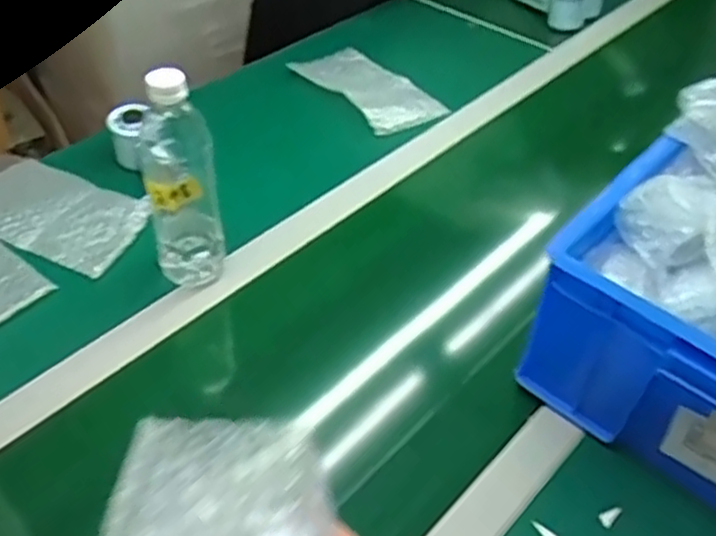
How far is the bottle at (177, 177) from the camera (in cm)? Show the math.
Endpoints: (166, 67), (192, 288)
True size ≈ 21.2 cm
Size in the image = sqrt((192 - 166)^2 + (288 - 67)^2) = 223 px
Focal length ≈ 750 px
Depth = focal length * true size / size in the image = 750 * 21.2 / 223 = 71.3 cm
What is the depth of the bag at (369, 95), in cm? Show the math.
Endpoints: (286, 64), (449, 112)
True size ≈ 23.7 cm
Size in the image = sqrt((449 - 286)^2 + (112 - 64)^2) = 170 px
Depth = focal length * true size / size in the image = 750 * 23.7 / 170 = 104.6 cm
